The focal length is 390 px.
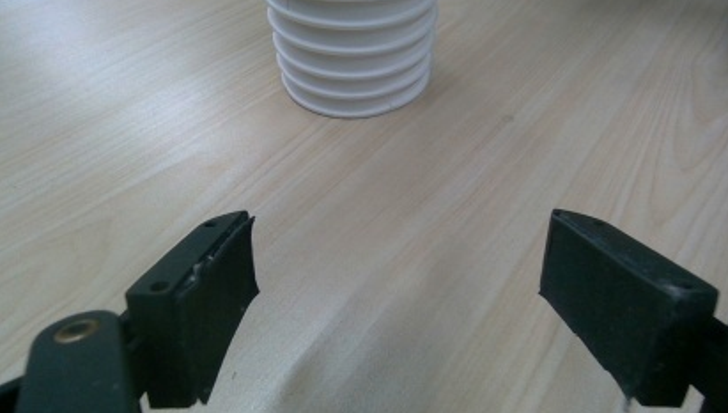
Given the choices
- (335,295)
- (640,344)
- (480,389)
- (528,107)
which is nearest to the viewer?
(640,344)

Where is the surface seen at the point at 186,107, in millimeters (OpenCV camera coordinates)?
(-99, -55, 212)

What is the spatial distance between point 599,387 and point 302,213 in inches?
4.94

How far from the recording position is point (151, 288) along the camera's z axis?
2.53 inches

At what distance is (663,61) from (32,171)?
0.356 m

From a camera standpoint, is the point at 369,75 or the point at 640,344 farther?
the point at 369,75

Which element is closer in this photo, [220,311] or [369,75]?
[220,311]

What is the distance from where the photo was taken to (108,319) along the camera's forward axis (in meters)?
0.063

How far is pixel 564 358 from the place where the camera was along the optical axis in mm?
130

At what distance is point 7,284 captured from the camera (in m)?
0.148

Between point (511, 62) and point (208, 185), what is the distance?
0.189 meters

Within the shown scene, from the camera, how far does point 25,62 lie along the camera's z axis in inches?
9.51

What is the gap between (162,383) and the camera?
66mm

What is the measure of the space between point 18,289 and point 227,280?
0.410ft

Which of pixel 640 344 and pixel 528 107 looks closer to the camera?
pixel 640 344

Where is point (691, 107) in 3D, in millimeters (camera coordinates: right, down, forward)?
(179, -54, 209)

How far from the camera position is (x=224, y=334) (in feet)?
0.260

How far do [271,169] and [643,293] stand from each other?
0.153m

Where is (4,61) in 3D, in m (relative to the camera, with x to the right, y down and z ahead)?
(-0.229, -0.093, 0.243)

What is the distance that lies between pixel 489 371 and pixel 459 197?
0.242ft

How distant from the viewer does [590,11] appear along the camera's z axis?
0.900ft

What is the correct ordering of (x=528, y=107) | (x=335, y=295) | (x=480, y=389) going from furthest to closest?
1. (x=528, y=107)
2. (x=335, y=295)
3. (x=480, y=389)

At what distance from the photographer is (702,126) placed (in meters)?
0.199
